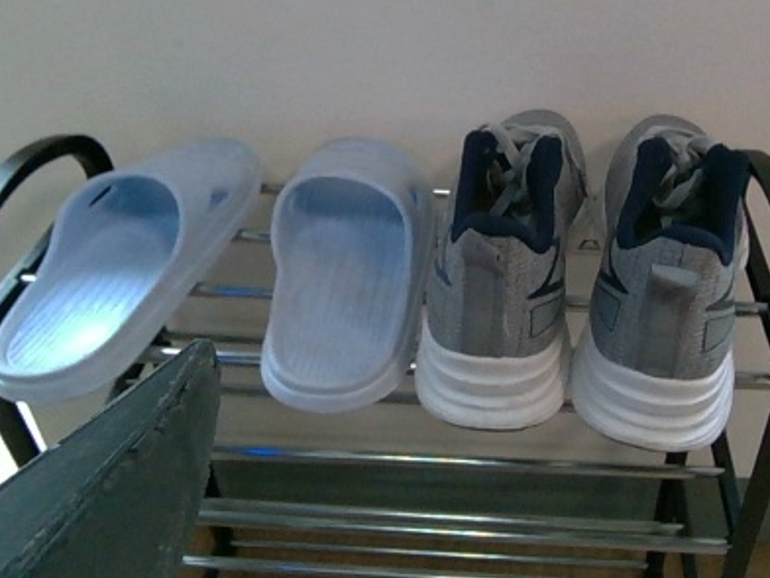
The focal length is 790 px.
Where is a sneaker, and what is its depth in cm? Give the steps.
Position in the image: (492, 362)
Endpoints: (434, 258), (562, 276)
Apparent size = √((562 - 434)² + (276 - 258)²) = 129 px
True size ≈ 6.8 cm
Distance = focal length · true size / apparent size = 790 · 6.8 / 129 = 41.6 cm
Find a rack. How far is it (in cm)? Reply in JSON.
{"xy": [545, 569], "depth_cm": 81.1}
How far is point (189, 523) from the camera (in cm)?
9.2
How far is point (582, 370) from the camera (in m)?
0.40
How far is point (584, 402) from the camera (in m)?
0.40
